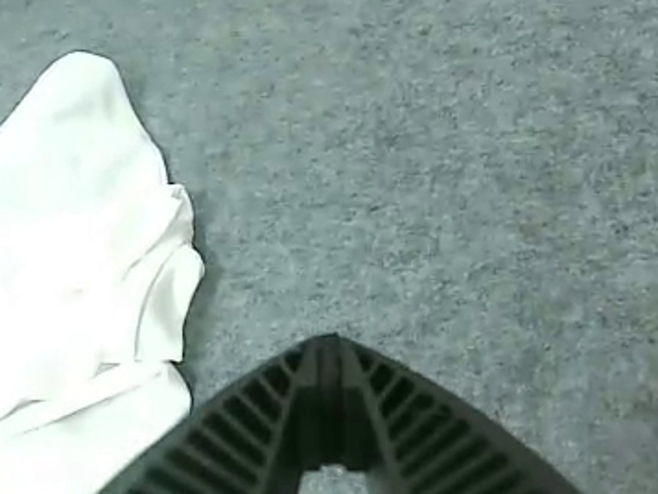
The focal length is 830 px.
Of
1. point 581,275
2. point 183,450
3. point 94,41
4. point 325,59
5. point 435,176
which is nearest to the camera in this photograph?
point 183,450

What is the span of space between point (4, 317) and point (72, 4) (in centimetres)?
22.4

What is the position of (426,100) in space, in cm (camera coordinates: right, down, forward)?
(4.5, -6.7, 37.6)

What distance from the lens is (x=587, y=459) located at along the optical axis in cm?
27.3

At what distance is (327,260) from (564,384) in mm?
112

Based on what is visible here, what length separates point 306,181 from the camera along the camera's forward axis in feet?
1.23

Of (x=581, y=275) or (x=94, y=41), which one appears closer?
(x=581, y=275)

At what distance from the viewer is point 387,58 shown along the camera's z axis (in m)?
0.40

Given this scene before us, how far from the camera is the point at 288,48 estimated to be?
425 millimetres

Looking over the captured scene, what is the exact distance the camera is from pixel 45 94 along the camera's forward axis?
1.431 feet

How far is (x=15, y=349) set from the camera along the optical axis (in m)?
0.36

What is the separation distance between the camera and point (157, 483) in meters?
0.10

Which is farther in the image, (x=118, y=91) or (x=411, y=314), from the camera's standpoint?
(x=118, y=91)

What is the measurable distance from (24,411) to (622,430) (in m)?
0.23

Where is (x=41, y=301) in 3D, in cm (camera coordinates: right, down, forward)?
(-12.2, 2.3, 36.7)

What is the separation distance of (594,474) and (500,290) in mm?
76

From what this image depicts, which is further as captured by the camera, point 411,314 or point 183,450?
point 411,314

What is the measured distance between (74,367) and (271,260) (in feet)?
0.29

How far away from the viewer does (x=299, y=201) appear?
37.1 cm

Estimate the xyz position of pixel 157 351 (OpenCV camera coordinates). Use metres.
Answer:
(-0.067, 0.041, 0.335)

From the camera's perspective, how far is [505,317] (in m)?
0.31

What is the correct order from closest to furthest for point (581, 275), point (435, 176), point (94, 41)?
point (581, 275) < point (435, 176) < point (94, 41)

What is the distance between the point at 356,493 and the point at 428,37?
8.50 inches
